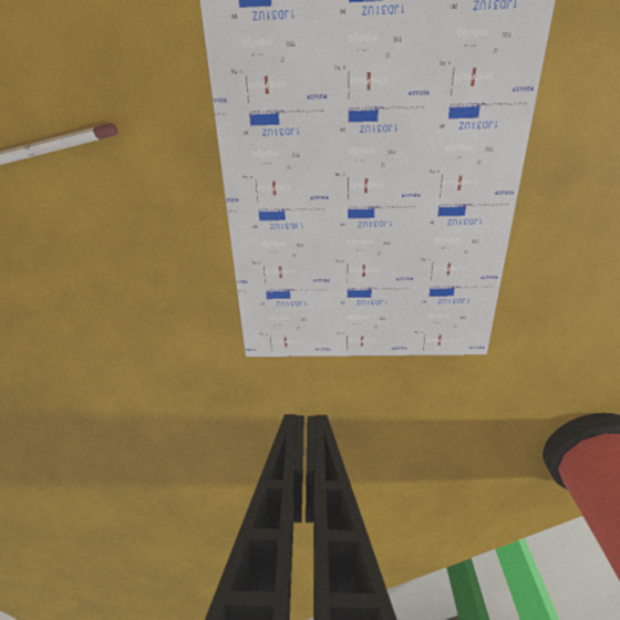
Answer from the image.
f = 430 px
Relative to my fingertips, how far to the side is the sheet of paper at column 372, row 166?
Right by 0.044 metres
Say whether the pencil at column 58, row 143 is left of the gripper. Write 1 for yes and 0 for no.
1
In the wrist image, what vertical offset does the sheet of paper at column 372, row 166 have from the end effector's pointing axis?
Up by 0.022 metres
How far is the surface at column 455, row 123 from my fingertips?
0.259 metres
